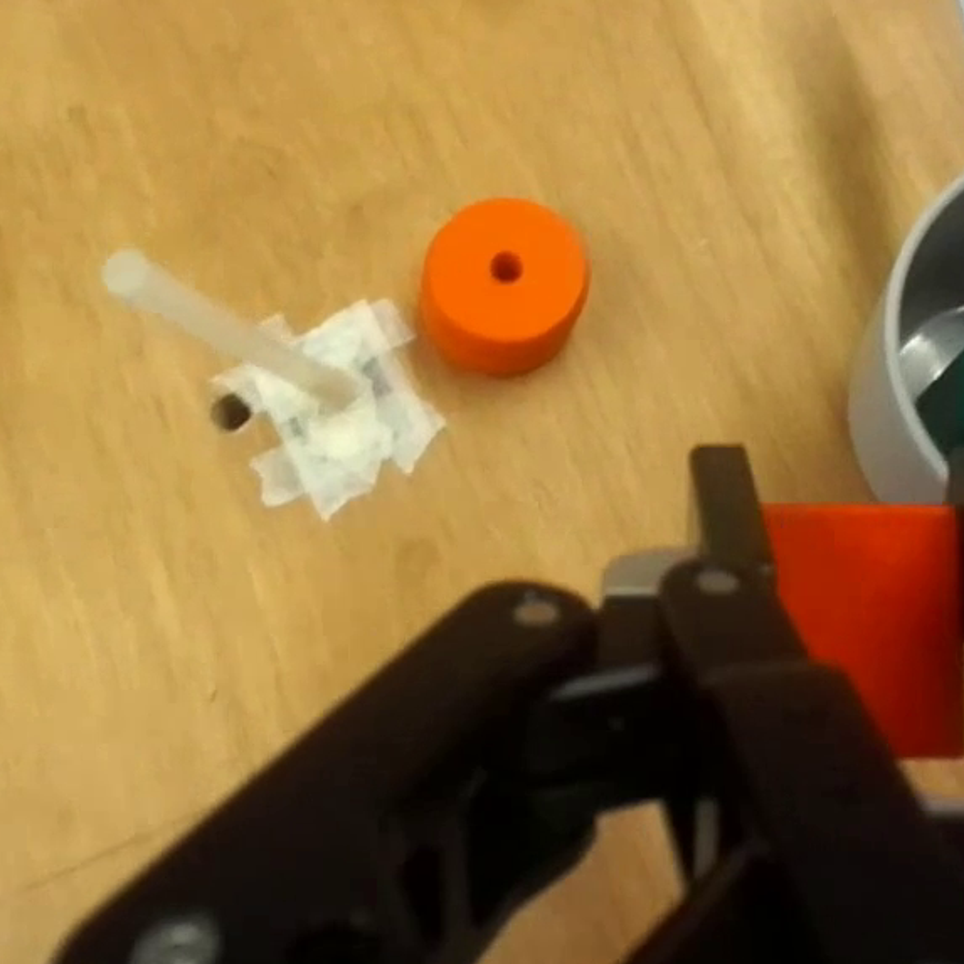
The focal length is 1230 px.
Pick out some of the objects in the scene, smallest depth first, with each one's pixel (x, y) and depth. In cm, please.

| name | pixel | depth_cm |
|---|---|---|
| translucent plastic stick | [128, 275] | 19.1 |
| orange cylinder | [503, 283] | 27.5 |
| white tape | [328, 460] | 28.1 |

